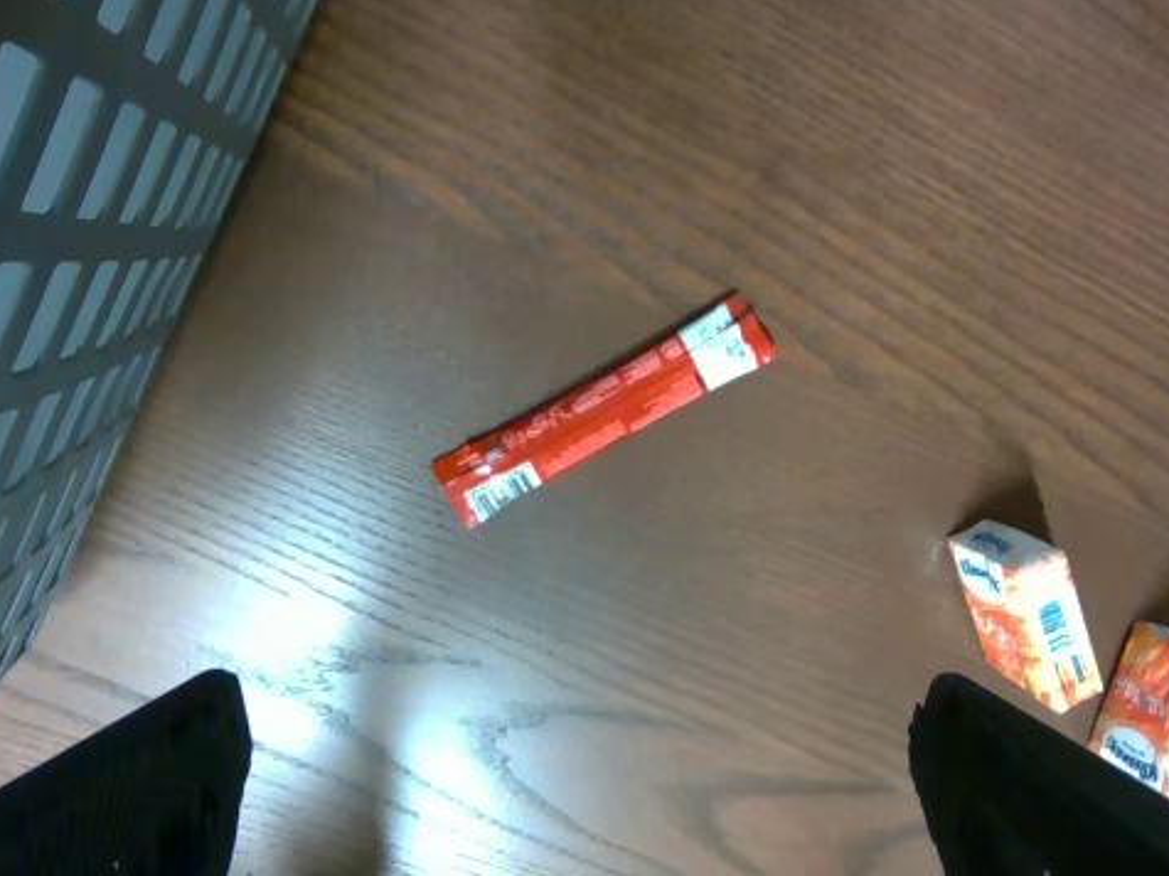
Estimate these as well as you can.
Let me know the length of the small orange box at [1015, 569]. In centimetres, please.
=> 8.7 cm.
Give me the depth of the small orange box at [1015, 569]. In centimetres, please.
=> 34.0 cm.
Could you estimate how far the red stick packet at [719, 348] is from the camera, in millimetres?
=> 353 mm.
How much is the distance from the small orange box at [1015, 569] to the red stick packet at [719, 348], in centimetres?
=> 15.8 cm.
